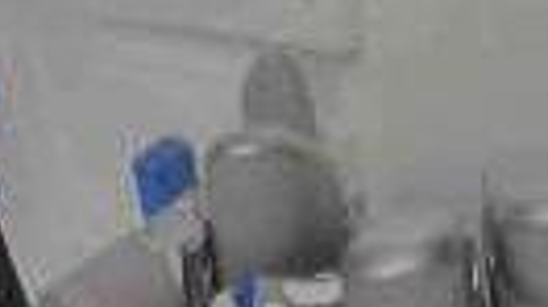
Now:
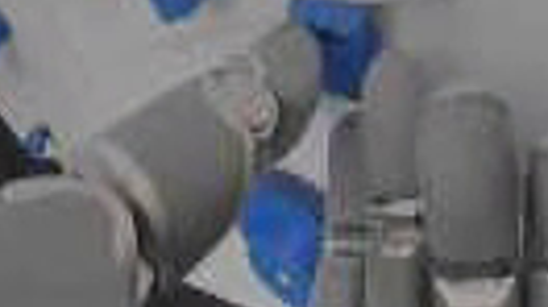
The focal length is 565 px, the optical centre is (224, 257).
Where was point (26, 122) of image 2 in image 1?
out of view
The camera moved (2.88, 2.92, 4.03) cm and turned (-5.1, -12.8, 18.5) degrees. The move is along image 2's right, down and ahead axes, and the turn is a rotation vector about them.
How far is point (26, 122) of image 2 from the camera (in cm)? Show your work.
Same point in image 1: out of view, so can't triangulate
Estimated depth ≈ 33.8 cm
